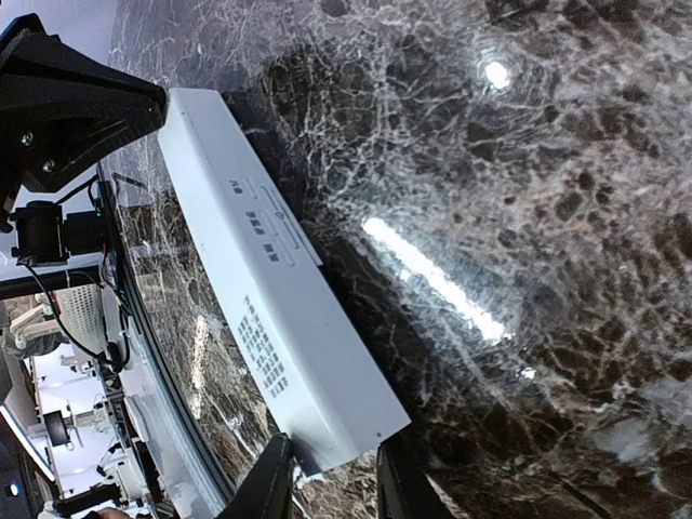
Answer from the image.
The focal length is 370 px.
**Question:** Please tell me the depth of the spot at pixel x=446, y=116 as seen from the camera. Answer in mm. A rough figure will do. Answer in a sentence.
**Answer:** The camera is 73 mm from the spot at pixel x=446, y=116.

**Question:** More than 500 mm between the camera and the spot at pixel x=187, y=243?
**Answer:** No

**Question:** What's the z-distance of the spot at pixel x=189, y=369 from the camera, in mm? A rough figure will do. Tell me briefly.
**Answer:** About 247 mm.

**Question:** How far does the spot at pixel x=207, y=146 sit from the spot at pixel x=189, y=369, in mm? A rough figure will do. Tell me briefly.
**Answer:** ~186 mm

